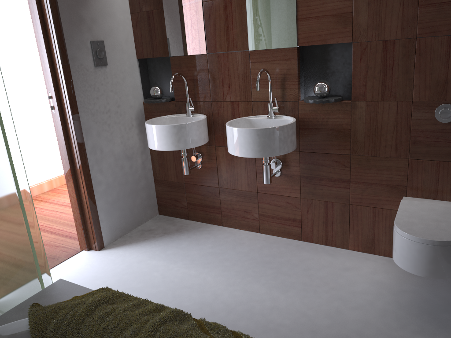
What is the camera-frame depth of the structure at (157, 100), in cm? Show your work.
Edge pixels: (143, 101), (174, 98)
Physical size parallel to the image plane ~ 23.3 cm
Size in the image = sqrt((174 - 143)**2 + (101 - 98)**2) = 31 px
Focal length ~ 390 px
Distance from the camera = focal length * physical size / size in the image = 390 * 23.3 / 31 = 293.1 cm
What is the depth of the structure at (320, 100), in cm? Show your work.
Edge pixels: (303, 100), (342, 99)
Physical size parallel to the image plane ~ 23.0 cm
Size in the image = sqrt((342 - 303)**2 + (100 - 99)**2) = 39 px
Distance from the camera = focal length * physical size / size in the image = 390 * 23.0 / 39 = 230.0 cm
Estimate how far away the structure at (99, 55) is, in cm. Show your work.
Edge pixels: (96, 40), (101, 66)
Physical size parallel to the image plane ~ 17.1 cm
Size in the image = sqrt((101 - 96)**2 + (66 - 40)**2) = 26 px
Distance from the camera = focal length * physical size / size in the image = 390 * 17.1 / 26 = 256.5 cm
